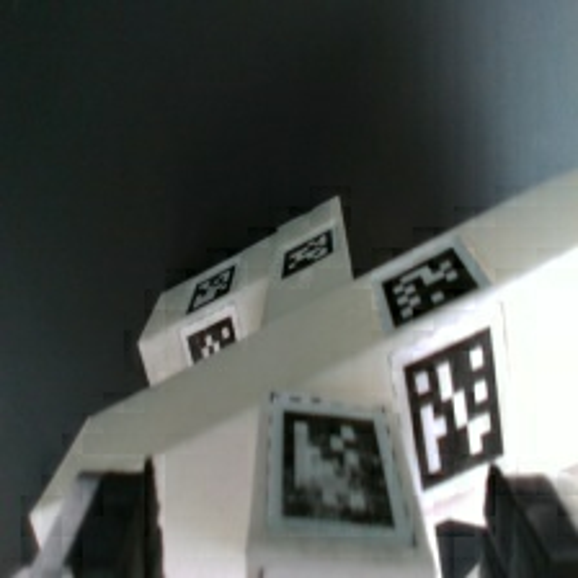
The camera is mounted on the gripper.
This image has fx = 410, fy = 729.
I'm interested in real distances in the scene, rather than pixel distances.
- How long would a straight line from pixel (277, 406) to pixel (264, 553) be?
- The Euclidean distance from pixel (277, 406) to pixel (264, 553) measures 2.5 centimeters.
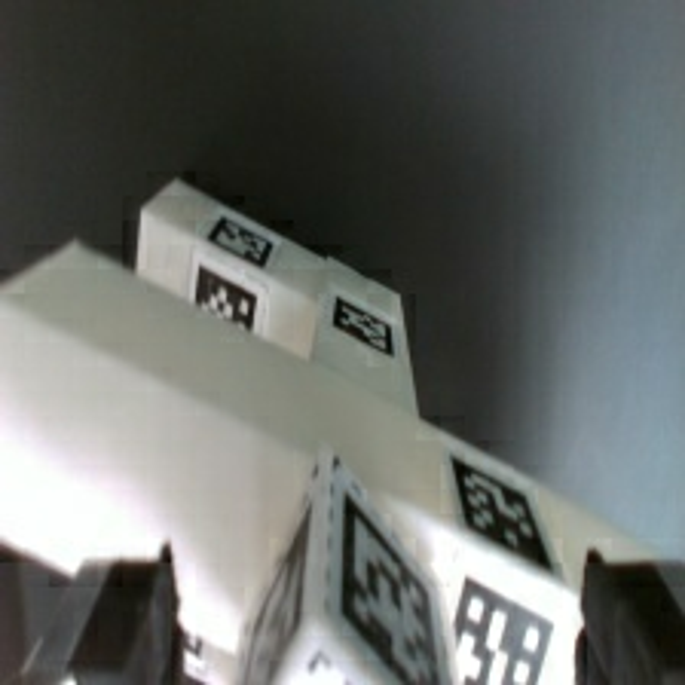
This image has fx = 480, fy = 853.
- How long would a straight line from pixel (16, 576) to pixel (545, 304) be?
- The Euclidean distance from pixel (16, 576) to pixel (545, 304) measures 24.1 centimeters.
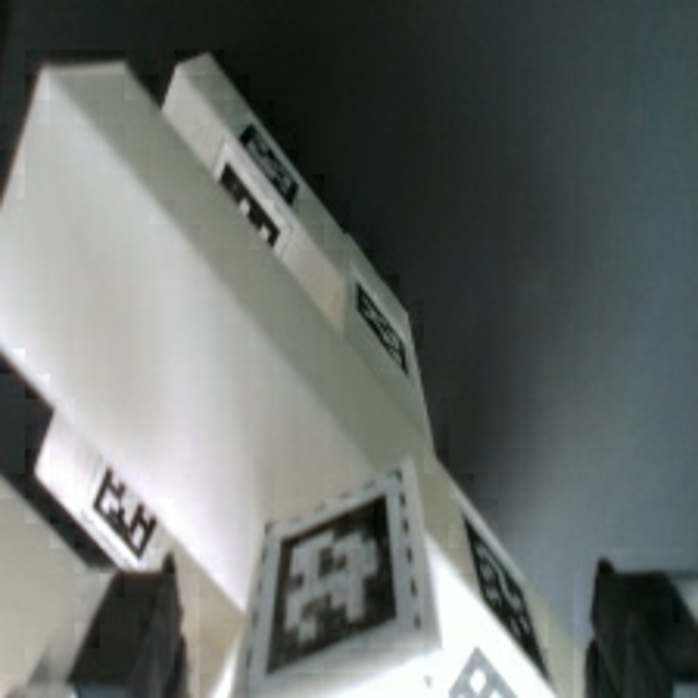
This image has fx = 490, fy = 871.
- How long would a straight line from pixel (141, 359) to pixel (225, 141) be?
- The Euclidean distance from pixel (141, 359) to pixel (225, 141) measures 6.4 centimeters.
